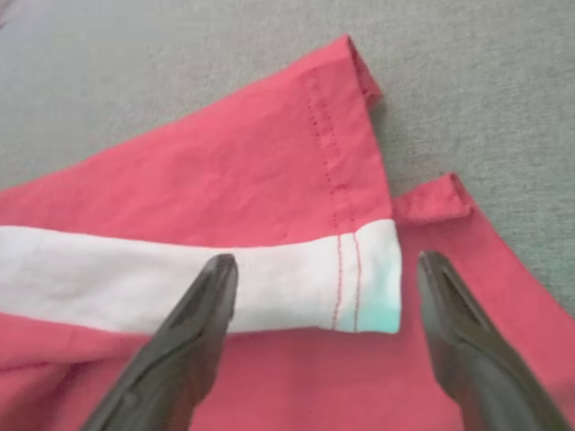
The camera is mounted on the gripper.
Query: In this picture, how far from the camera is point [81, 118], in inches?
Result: 10.9 in.
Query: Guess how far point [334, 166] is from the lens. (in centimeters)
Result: 14.5 cm.
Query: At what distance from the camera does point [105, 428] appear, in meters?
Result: 0.066 m.
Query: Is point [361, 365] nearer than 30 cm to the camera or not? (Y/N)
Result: Y.
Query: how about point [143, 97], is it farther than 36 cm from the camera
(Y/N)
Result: N.
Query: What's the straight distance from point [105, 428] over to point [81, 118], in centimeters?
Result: 24.8 cm.
